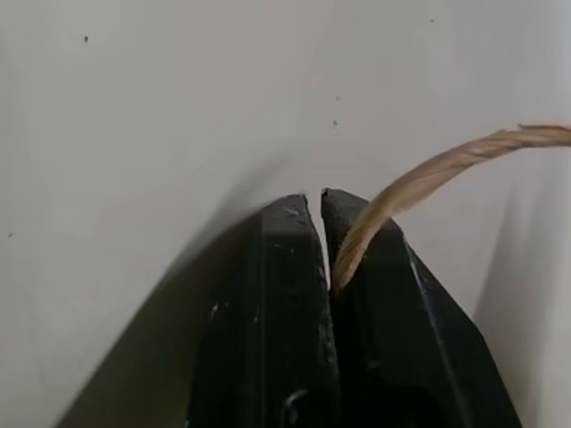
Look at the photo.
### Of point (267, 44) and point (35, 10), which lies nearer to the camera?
Point (35, 10).

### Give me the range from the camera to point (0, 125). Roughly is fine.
Around 62 millimetres.

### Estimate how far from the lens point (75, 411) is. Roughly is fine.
Around 73 millimetres.

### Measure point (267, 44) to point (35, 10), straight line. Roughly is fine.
Around 41 millimetres.

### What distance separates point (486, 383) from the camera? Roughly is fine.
Around 66 millimetres.

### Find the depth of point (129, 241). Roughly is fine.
Around 76 millimetres.

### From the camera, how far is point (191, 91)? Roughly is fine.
Around 83 millimetres.

